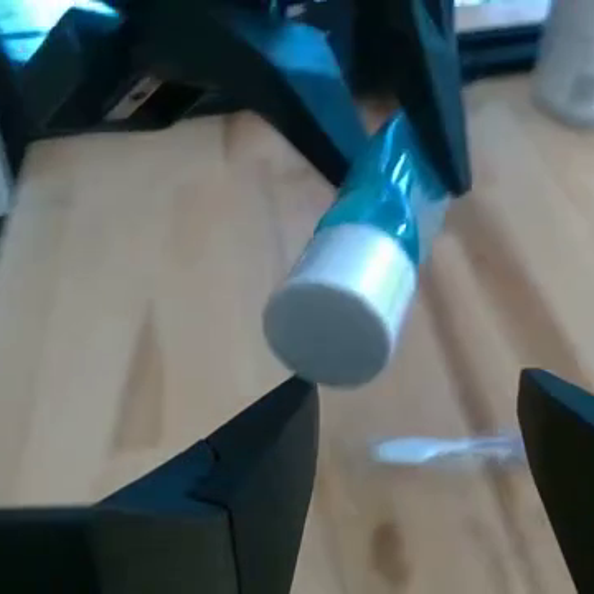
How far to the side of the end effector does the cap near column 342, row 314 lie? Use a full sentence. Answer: The TCP must translate sideways to align with the cap near column 342, row 314, by 1.6 cm left.
